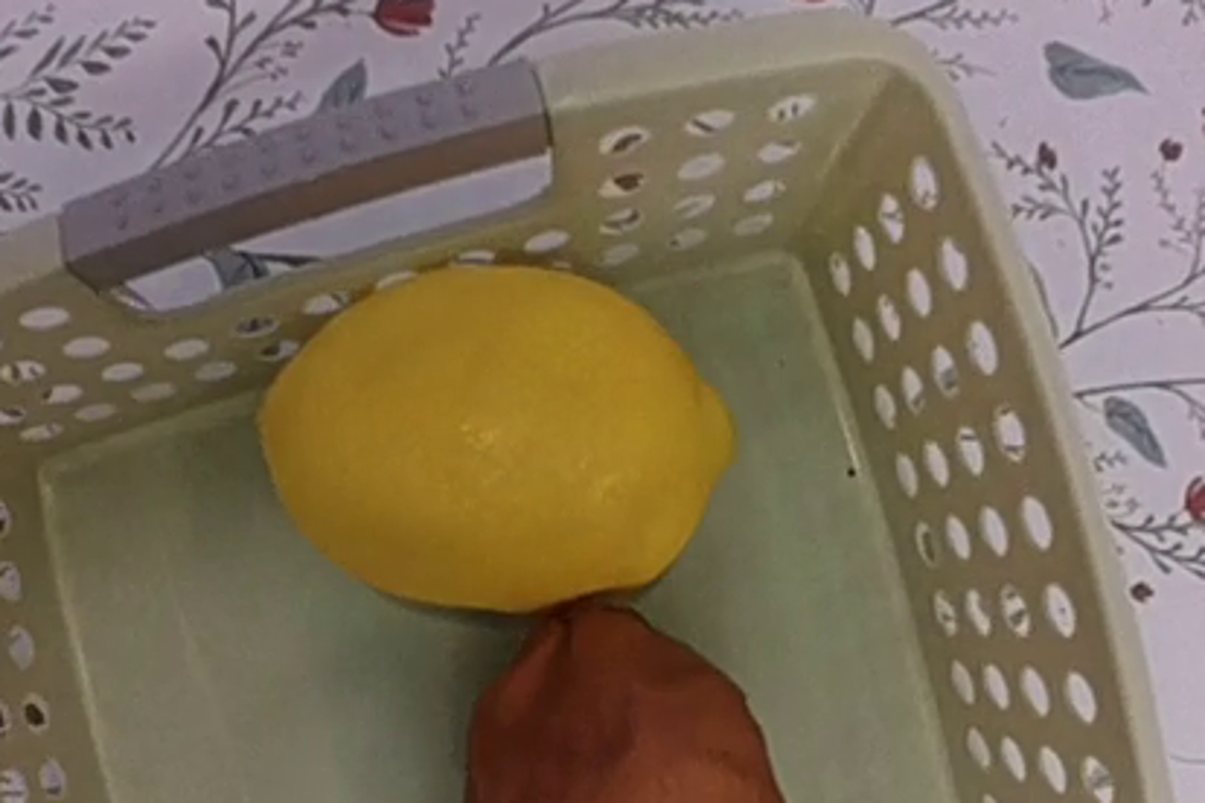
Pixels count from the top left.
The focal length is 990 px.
The longest side of the lemon at 490,437 is approximately 0.086 metres.
